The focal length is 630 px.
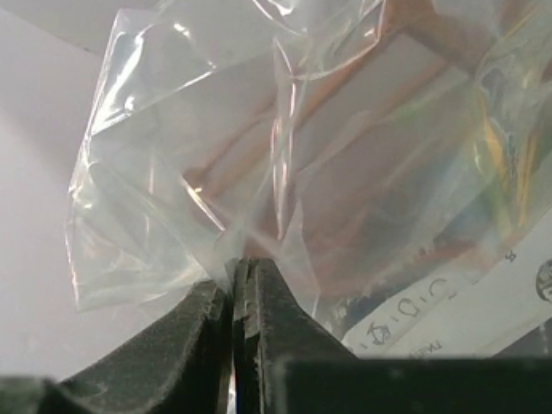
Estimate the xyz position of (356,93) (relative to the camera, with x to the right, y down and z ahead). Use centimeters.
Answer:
(2.0, -2.8, 15.7)

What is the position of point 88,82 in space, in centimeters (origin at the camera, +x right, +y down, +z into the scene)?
(-27.3, -18.2, 91.1)

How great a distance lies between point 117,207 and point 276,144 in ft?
0.139

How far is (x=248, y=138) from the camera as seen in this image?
0.157 m

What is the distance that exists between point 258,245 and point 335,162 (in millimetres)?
29

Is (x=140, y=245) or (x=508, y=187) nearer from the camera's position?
(x=140, y=245)

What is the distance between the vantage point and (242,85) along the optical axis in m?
0.157

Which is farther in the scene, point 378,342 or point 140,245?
point 378,342

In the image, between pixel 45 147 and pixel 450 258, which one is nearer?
pixel 450 258

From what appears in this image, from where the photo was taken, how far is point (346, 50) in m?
0.152

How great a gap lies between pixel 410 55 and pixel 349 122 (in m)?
0.022

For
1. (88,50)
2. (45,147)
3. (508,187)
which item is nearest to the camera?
(508,187)

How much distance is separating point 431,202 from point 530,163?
0.098 feet

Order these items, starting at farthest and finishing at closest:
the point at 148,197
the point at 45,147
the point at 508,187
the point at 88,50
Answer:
the point at 88,50 > the point at 45,147 > the point at 508,187 > the point at 148,197

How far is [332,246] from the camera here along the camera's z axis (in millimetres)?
168

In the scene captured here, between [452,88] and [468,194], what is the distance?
3.0 cm

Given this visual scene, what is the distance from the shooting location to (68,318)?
2.646 feet

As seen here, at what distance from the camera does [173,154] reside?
15.6 centimetres

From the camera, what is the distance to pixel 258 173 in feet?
0.514

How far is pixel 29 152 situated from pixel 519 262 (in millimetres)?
767

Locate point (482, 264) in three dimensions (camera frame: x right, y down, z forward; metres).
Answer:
(0.060, 0.017, 0.183)

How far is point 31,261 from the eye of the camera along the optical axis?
803 millimetres

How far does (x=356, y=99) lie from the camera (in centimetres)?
15.8
